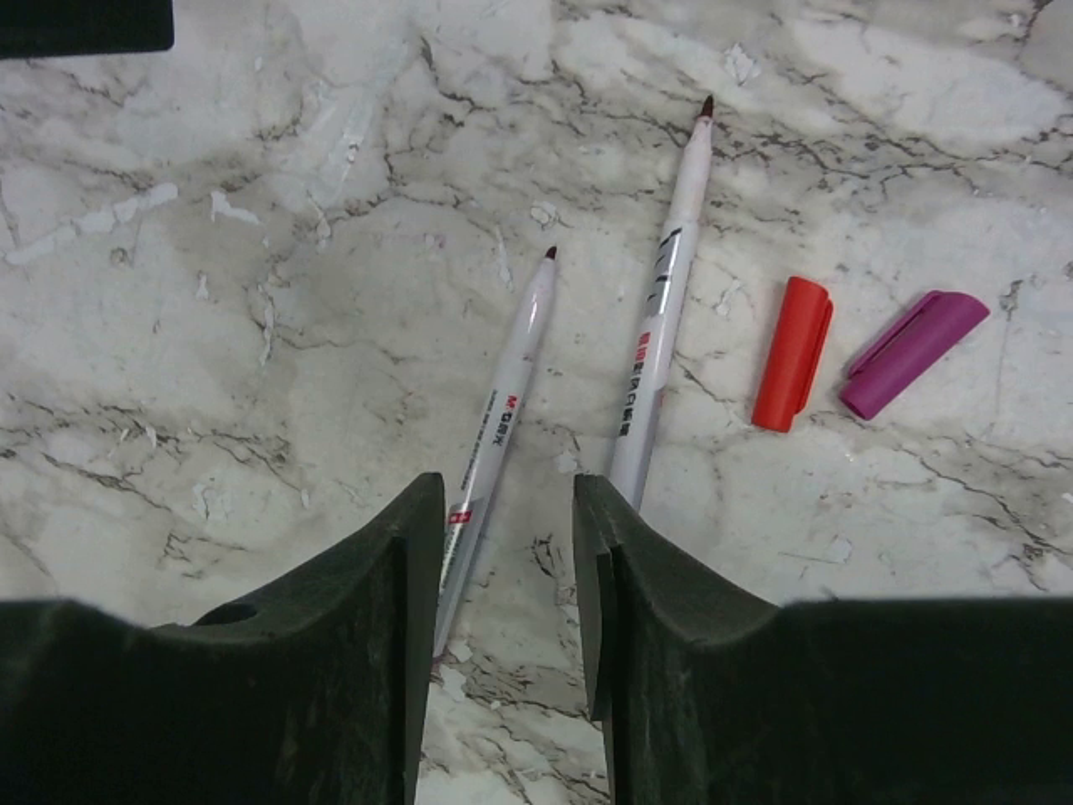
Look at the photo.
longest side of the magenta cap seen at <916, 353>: 4.2 cm
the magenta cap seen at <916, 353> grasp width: 1.6 cm
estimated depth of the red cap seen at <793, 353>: 17.8 cm
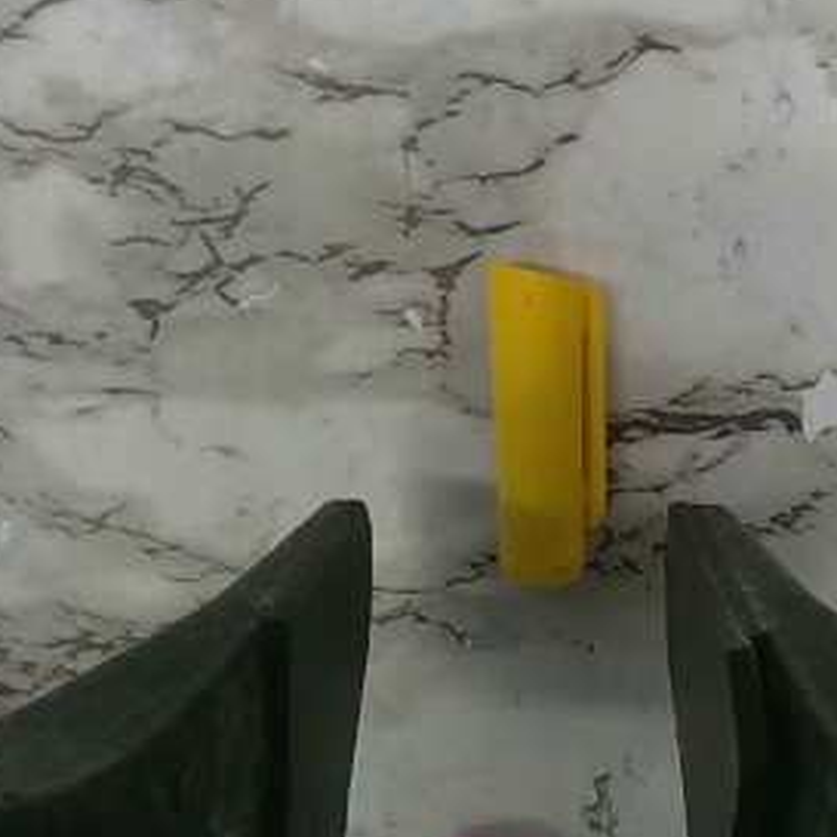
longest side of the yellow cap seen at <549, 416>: 4.2 cm
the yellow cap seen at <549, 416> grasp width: 1.5 cm
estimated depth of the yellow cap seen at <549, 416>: 15.4 cm
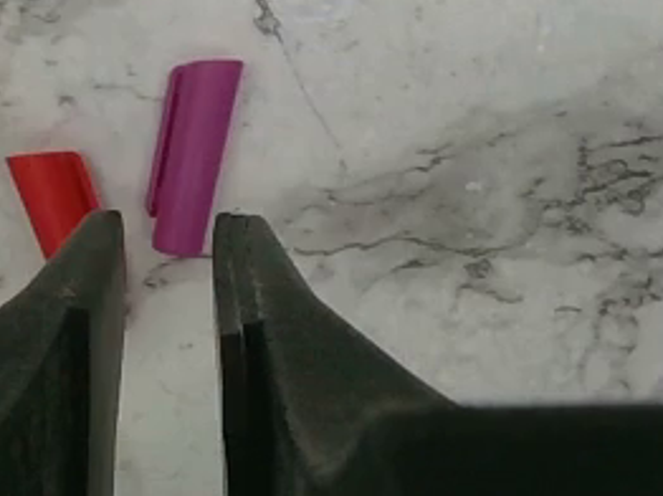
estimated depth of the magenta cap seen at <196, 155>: 20.3 cm
